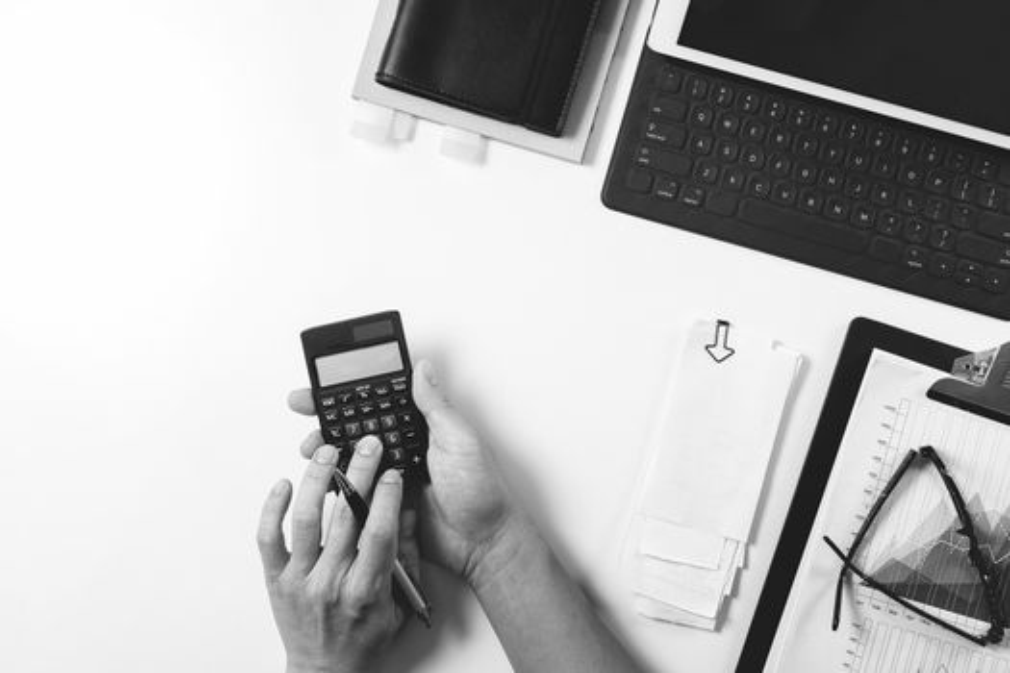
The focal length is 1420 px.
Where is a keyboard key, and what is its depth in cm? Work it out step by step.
Position in the image: (803, 225)
Edge pixels: (741, 208), (868, 243)
Size in the image = √((868 − 741)² + (243 − 208)²) = 132 px
Actual size ≈ 9.7 cm
Depth = focal length × actual size ÷ size in the image = 1420 × 9.7 ÷ 132 = 104.3 cm
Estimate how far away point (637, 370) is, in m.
1.065
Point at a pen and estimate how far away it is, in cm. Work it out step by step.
Position in the image: (397, 566)
Edge pixels: (335, 472), (429, 627)
Size in the image = √((429 − 335)² + (627 − 472)²) = 181 px
Actual size ≈ 13.1 cm
Depth = focal length × actual size ÷ size in the image = 1420 × 13.1 ÷ 181 = 102.8 cm
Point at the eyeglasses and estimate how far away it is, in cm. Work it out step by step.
Position in the image: (972, 554)
Edge pixels: (874, 502), (1001, 639)
Size in the image = √((1001 − 874)² + (639 − 502)²) = 187 px
Actual size ≈ 13.5 cm
Depth = focal length × actual size ÷ size in the image = 1420 × 13.5 ÷ 187 = 102.5 cm
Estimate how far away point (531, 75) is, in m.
1.032
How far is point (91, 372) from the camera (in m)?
1.074
